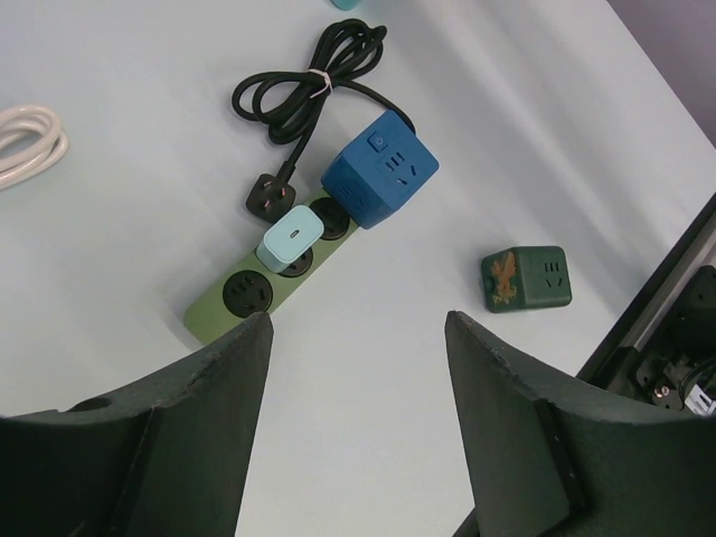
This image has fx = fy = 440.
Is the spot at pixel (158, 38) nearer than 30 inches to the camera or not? Yes
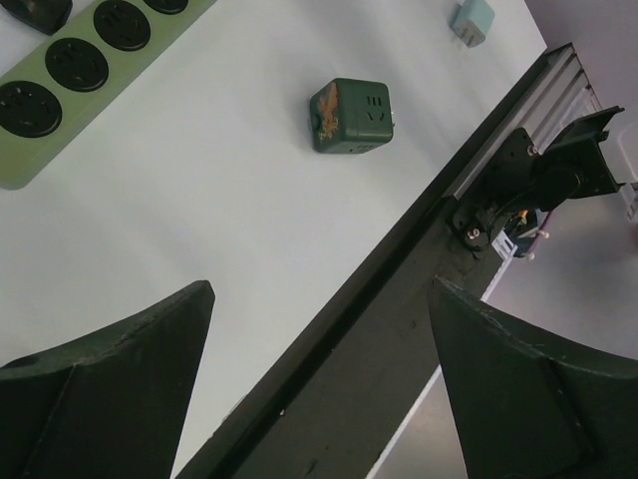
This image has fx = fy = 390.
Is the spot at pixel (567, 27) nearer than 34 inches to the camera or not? Yes
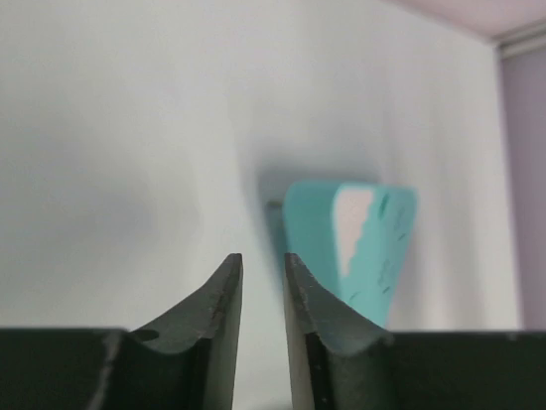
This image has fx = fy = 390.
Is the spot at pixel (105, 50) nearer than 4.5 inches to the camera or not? No
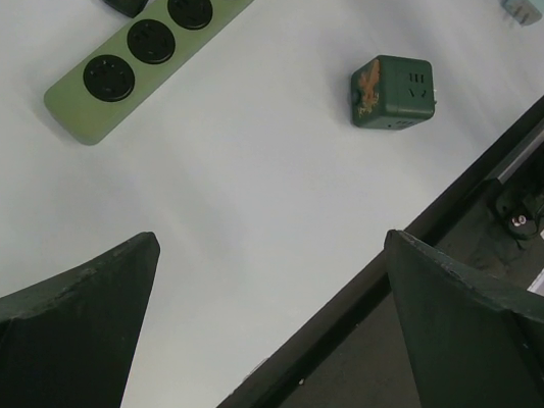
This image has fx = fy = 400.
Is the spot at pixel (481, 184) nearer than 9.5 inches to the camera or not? No
